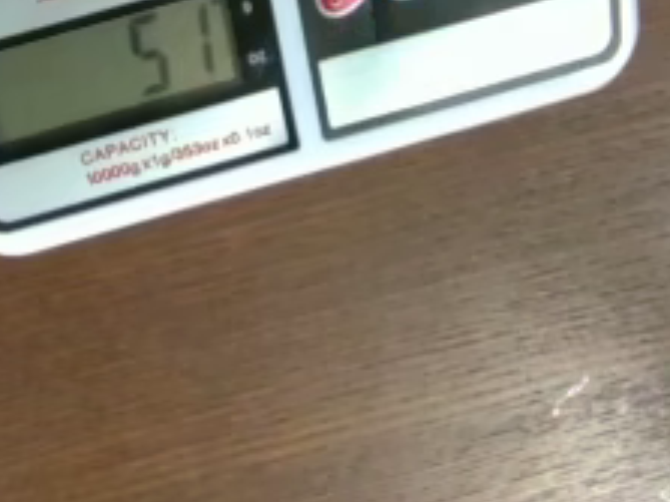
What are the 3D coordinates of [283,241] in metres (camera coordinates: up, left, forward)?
(0.002, 0.013, 0.229)

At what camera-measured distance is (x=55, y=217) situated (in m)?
0.197

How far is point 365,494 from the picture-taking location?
251 mm

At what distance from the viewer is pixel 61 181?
0.195 metres

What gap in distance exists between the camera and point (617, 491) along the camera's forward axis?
0.272 m

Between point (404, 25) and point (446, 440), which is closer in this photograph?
point (404, 25)

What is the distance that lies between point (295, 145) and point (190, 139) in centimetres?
2.3

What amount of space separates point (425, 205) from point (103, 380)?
8.6 cm

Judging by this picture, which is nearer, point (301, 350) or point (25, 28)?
point (25, 28)

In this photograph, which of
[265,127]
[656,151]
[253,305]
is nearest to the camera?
[265,127]

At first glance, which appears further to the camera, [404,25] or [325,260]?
[325,260]

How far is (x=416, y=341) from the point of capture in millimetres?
245

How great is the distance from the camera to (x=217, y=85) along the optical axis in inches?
7.85

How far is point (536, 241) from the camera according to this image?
24.8 centimetres

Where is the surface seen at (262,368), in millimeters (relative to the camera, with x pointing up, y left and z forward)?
(-28, 18, 235)

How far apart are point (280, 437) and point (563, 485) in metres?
0.077

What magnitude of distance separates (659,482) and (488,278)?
0.076 meters

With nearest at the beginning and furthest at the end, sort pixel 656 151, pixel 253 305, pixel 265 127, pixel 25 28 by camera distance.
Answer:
pixel 25 28 → pixel 265 127 → pixel 253 305 → pixel 656 151

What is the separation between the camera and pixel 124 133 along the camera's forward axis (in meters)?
0.196

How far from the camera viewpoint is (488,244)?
24.5cm

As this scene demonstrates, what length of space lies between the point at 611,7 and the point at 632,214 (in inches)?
2.19

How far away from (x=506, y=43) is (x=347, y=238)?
5.5cm

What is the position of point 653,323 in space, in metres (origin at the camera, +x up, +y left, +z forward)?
(-0.018, -0.077, 0.263)
